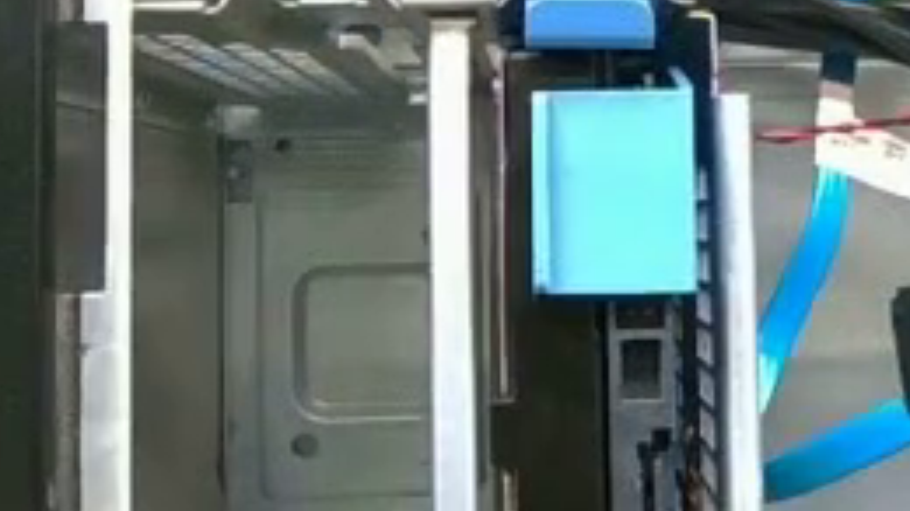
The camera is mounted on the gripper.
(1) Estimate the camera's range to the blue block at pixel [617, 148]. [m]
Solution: ~0.179 m
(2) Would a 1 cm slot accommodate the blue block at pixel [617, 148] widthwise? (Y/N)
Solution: N
